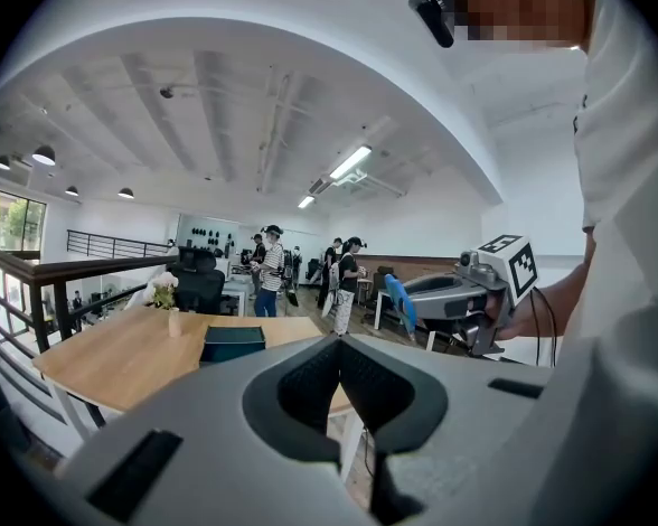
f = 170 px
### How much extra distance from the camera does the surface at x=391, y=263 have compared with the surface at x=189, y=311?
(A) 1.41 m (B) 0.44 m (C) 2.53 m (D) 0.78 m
C

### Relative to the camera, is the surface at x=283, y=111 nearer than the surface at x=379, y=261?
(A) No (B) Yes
B

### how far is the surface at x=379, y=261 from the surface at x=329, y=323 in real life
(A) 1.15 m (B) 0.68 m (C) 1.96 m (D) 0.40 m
C

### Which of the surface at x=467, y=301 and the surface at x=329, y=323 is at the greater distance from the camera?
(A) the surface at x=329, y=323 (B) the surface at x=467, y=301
A

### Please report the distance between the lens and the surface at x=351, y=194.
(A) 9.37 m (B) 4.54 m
B

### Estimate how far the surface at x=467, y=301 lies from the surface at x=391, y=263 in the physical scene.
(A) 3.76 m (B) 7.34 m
A

